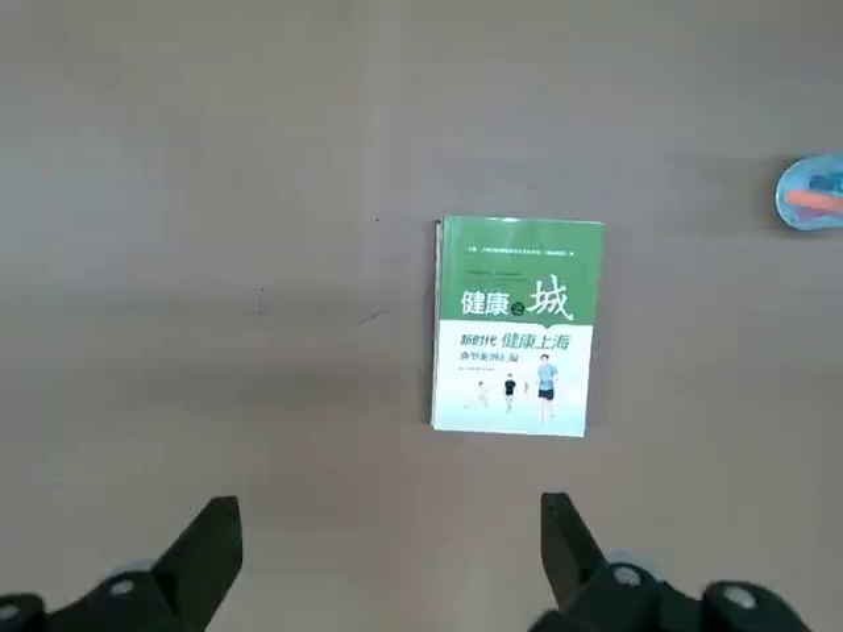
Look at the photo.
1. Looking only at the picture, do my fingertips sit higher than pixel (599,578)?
yes
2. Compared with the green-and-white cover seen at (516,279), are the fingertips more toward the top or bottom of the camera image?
bottom
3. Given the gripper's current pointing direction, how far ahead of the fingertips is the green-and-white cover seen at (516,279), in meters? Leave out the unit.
0.410
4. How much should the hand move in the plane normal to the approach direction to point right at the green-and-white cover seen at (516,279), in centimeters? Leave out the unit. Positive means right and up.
[+10.9, +5.0]
